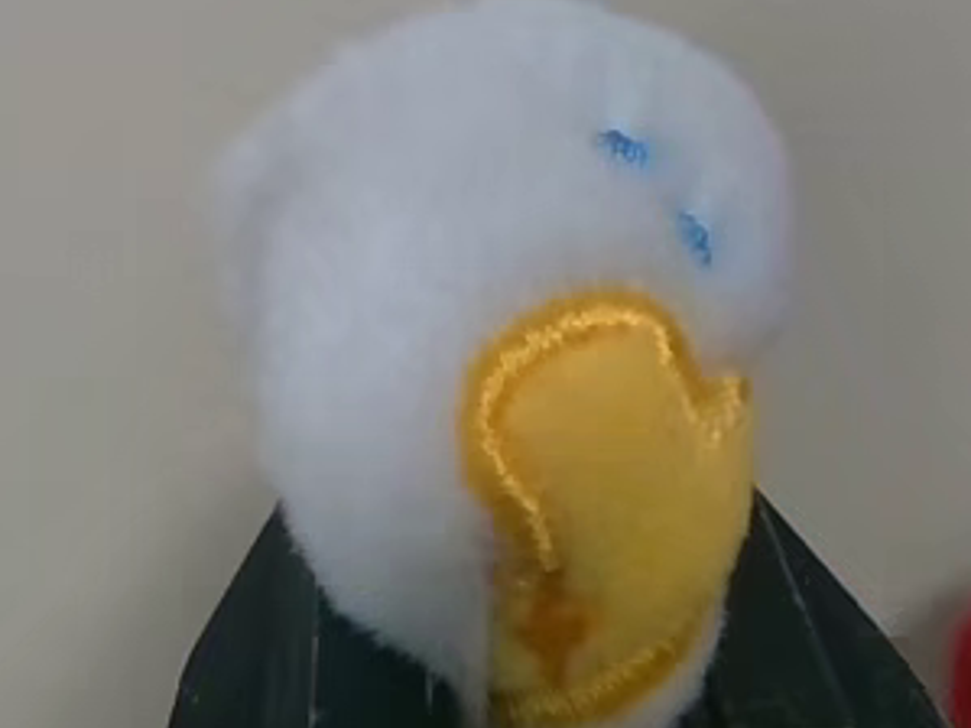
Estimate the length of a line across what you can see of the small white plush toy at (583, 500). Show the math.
Physical size: about 2.4 cm
Opposite edges: (299, 545), (751, 474)
Apparent size = sqrt((751 - 299)^2 + (545 - 474)^2) = 458 px
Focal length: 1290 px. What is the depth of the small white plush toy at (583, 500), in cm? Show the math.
Distance = focal length * physical size / apparent size = 1290 * 2.4 / 458 = 6.8 cm
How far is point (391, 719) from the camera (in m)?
0.063
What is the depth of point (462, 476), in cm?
6.3
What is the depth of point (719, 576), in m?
0.067
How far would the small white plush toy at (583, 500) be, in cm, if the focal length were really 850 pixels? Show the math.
Distance = focal length * physical size / apparent size = 850 * 2.4 / 458 = 4.5 cm
